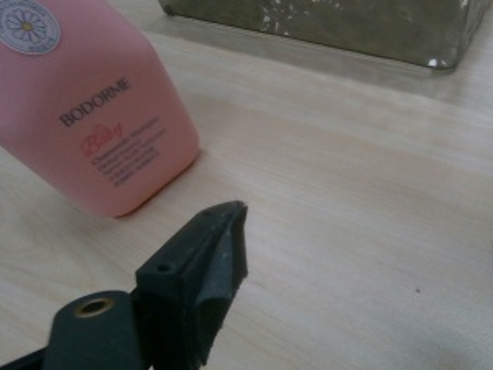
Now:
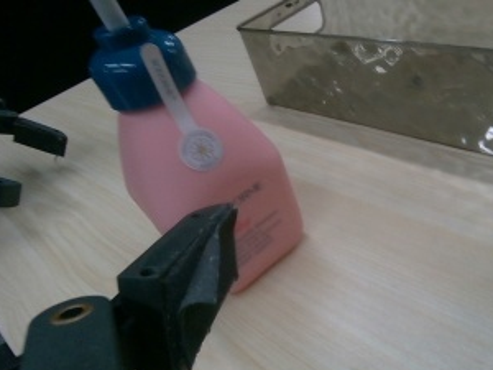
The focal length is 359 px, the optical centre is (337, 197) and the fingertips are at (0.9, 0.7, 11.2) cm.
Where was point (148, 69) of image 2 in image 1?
out of view
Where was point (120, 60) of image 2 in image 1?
out of view
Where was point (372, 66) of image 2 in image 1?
out of view
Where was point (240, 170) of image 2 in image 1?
[94, 60]
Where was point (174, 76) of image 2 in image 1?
out of view
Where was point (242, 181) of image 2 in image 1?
[100, 76]
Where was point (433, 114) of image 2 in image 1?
[344, 17]
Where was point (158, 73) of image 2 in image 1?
out of view
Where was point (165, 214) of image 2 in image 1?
[5, 124]
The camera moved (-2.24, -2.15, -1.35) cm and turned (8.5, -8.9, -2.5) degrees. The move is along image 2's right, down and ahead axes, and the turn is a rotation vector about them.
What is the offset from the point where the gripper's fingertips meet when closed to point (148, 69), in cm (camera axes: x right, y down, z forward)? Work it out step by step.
In image 1: out of view, so can't triangulate
Depth by eye ≈ 13.4 cm
Right of the camera = (x − centre x) × depth / focal length = (148 − 337) × 13.4 / 359 = -7.1 cm
Down from the camera = (y − centre y) × depth / focal length = (69 − 197) × 13.4 / 359 = -4.8 cm
From the fingertips = (right, down, depth) − fingertips = (-7.1, -4.8, 13.4) − (0.9, 0.7, 11.2) = (-8.0, -5.5, 2.2) cm
Would the fingertips close on that exact spot? no
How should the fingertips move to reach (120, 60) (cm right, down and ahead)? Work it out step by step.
In image 1: out of view, so can't triangulate
Depth by eye ≈ 13.4 cm
Right of the camera = (x − centre x) × depth / focal length = (120 − 337) × 13.4 / 359 = -8.1 cm
Down from the camera = (y − centre y) × depth / focal length = (60 − 197) × 13.4 / 359 = -5.1 cm
From the fingertips = (right, down, depth) − fingertips = (-8.1, -5.1, 13.4) − (0.9, 0.7, 11.2) = (-9.0, -5.8, 2.2) cm
Would the fingertips close on that exact spot? no
